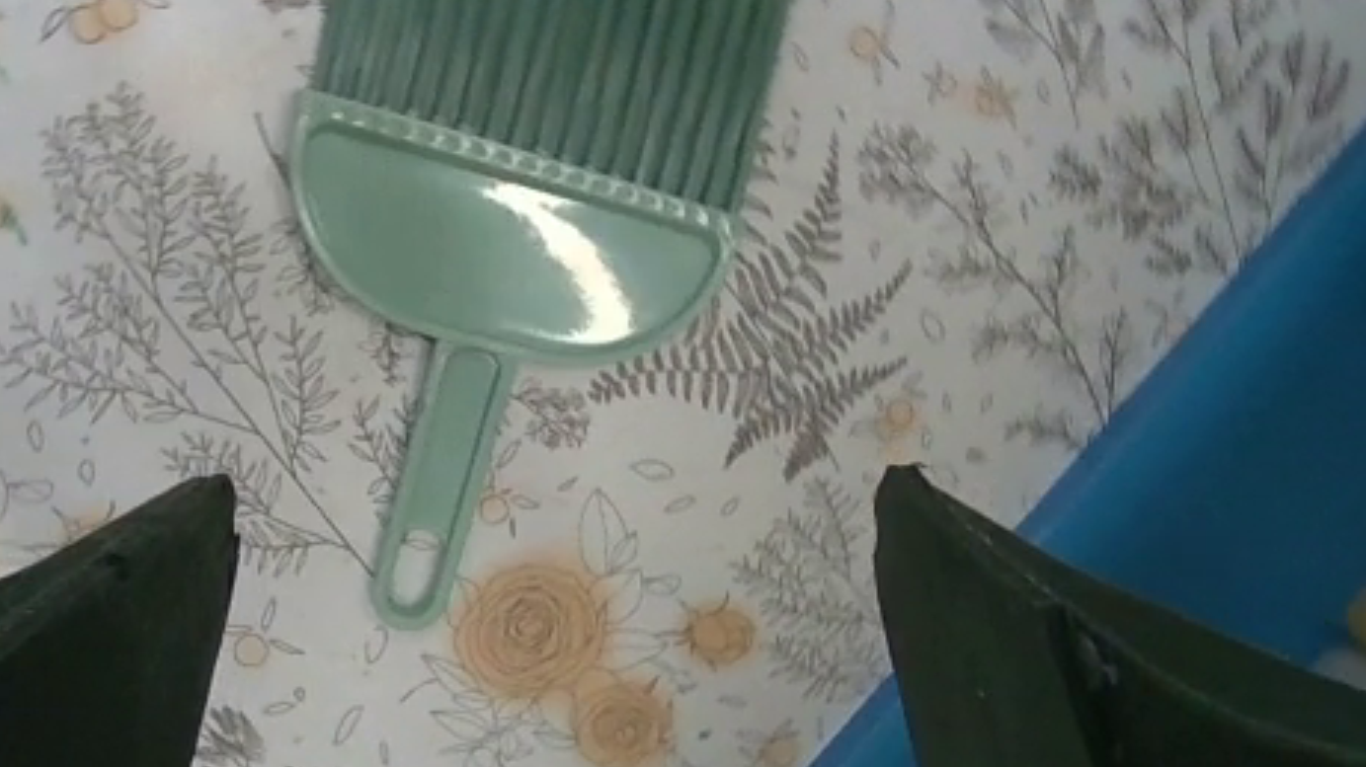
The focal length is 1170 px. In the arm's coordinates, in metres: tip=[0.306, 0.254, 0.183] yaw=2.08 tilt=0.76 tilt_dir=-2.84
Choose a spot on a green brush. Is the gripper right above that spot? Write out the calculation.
Green brush: pixel (528, 111)
Spot straight below the gripper: (444, 346)
Gap right in the image ≈ 0.023 m
Gap up in the image ≈ 0.063 m
Image right, in the arm's axes = (cos(yaw), sin(yaw)) = (cos(2.08), sin(2.08)) = (-0.487, 0.873)
Image up, in the arm's axes = (-sin(yaw), cos(yaw)) = (-0.873, -0.487)
Move = gap right × image right + gap up × image up = 0.023 × (-0.487, 0.873) + 0.063 × (-0.873, -0.487) = (-0.066, -0.011) m
New position = tip + move = (0.306, 0.254) + (-0.066, -0.011) = (0.240, 0.243) m
Distance to move = √((-0.066)² + (-0.011)²) = 0.067 m
Lined up (within 0.02 m)? 0.067 ≥ 0.02, so no
